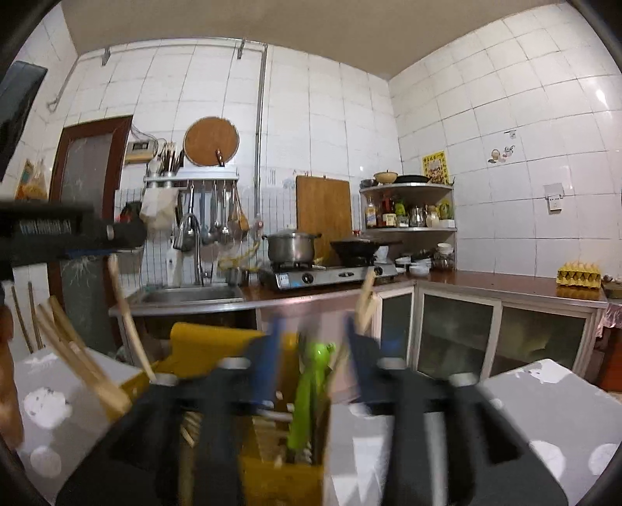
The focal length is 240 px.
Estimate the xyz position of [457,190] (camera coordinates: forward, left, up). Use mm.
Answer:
(1540, -1116, 494)

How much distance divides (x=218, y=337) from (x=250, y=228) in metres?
1.317

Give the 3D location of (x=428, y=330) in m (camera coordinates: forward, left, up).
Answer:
(1.239, -0.688, -0.437)

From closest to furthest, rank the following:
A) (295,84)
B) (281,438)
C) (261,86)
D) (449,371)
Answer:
(281,438) → (449,371) → (261,86) → (295,84)

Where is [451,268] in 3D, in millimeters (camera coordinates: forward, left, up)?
(1583, -1050, -99)

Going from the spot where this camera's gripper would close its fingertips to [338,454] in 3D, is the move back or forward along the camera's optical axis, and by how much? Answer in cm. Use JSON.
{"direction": "forward", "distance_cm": 6.0}

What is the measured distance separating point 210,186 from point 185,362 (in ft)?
4.429

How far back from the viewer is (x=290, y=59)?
5.023 ft

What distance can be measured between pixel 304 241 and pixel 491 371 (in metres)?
1.183

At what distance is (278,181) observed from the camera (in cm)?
154.2

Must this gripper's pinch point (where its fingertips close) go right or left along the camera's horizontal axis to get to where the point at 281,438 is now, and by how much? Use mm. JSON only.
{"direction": "left", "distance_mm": 25}

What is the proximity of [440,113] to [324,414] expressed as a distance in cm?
220.3

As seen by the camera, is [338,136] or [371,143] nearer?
[338,136]

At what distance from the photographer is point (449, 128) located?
4.923ft

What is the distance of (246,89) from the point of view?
1.406 m

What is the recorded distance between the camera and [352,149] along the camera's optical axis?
70.94 inches

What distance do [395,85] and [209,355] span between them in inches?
107.35

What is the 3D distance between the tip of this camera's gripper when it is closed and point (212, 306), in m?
0.810

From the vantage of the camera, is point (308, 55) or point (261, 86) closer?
point (261, 86)

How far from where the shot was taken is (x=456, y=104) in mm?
1375

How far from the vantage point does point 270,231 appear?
1.530 m

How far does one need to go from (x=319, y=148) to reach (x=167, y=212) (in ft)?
3.790

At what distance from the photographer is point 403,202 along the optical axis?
180.1 centimetres

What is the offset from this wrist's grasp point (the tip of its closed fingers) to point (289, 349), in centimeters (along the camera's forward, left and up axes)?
(2.0, 1.6, -2.5)

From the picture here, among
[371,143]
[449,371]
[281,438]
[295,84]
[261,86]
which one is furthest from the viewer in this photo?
[371,143]

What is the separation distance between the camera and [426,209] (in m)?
1.628

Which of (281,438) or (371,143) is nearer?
(281,438)
